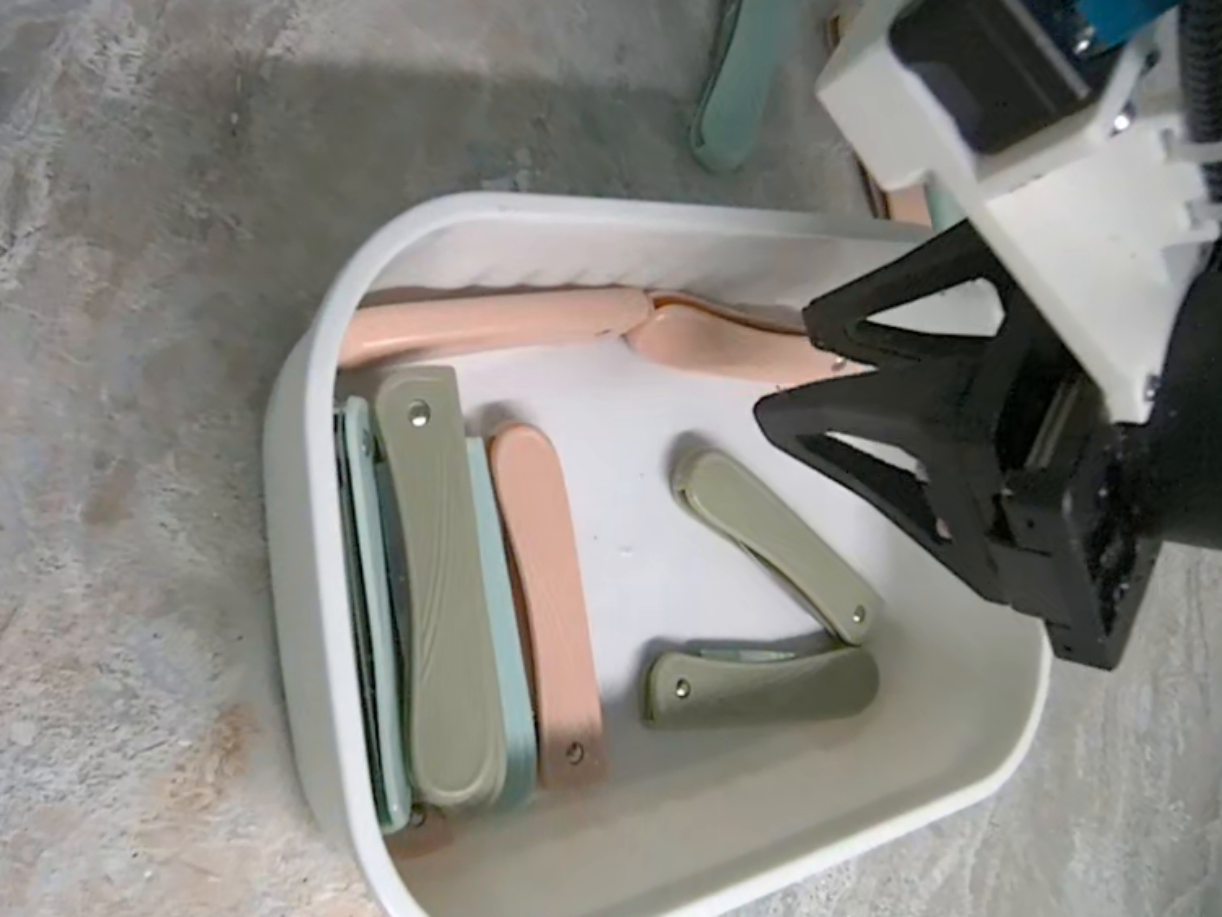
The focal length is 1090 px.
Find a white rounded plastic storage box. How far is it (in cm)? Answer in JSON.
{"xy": [515, 883], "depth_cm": 26.9}
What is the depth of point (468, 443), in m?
0.300
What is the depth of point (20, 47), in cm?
24.9
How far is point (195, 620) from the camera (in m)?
0.262
